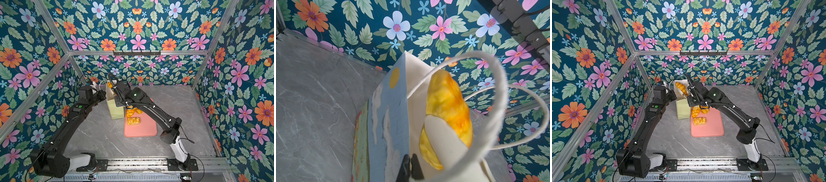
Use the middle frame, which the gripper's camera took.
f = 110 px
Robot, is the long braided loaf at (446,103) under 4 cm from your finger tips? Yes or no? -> no
